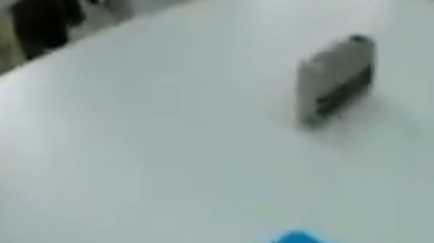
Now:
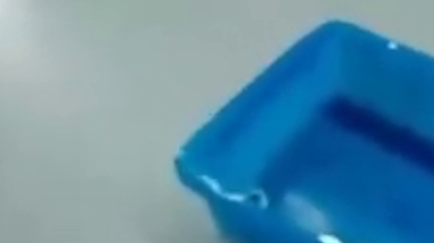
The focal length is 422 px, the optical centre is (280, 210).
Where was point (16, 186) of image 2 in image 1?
out of view
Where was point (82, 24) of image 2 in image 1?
[77, 166]
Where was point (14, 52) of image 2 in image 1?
[12, 178]
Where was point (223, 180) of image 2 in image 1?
out of view
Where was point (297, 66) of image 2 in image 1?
out of view
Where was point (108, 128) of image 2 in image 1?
out of view
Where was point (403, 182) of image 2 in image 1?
out of view
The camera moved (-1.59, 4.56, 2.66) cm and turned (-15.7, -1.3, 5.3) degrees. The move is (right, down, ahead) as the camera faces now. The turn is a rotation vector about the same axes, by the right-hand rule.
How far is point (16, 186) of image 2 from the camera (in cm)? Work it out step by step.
Same point in image 1: out of view, so can't triangulate
Depth by eye ~ 24.1 cm
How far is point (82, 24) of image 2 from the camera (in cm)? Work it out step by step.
Same point in image 1: (77, 166)
Lens distortion: too large to triangulate
Depth by eye ~ 33.7 cm
